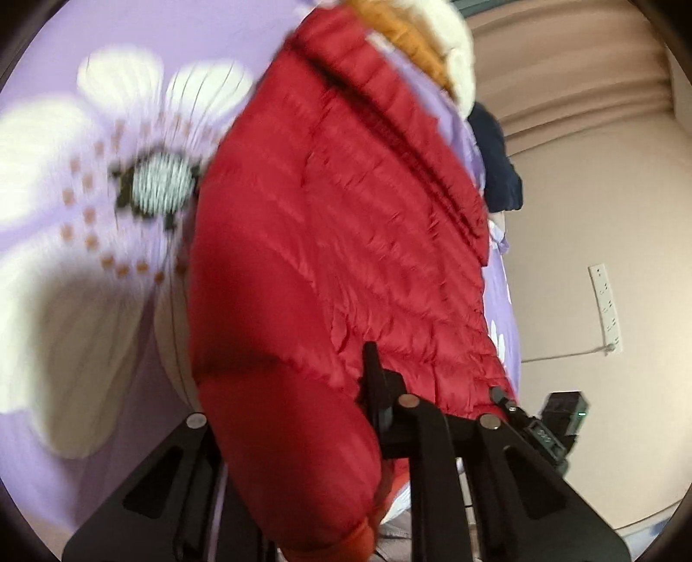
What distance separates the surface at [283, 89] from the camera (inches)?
5.9 in
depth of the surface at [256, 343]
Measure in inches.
2.8 in
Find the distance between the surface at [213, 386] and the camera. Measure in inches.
2.7 in
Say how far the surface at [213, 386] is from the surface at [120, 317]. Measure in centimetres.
5.9 cm
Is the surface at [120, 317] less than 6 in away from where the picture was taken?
Yes
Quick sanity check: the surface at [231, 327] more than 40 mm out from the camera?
Yes
